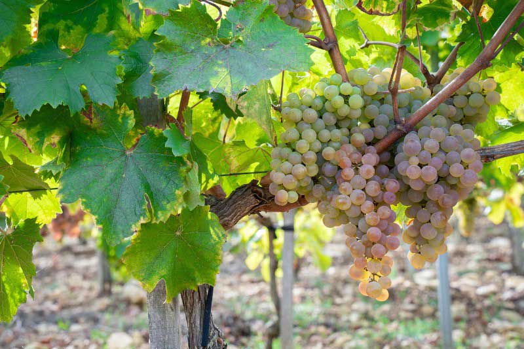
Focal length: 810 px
depth to the green grape leaf at (122, 174) = 90.2 centimeters.
distance camera to the bunch of grapes at (383, 177) = 92.7 centimeters.
the surface at (441, 4) distance to camera = 105.1 centimeters.
the surface at (416, 145) distance from viewpoint = 88.5 centimeters.
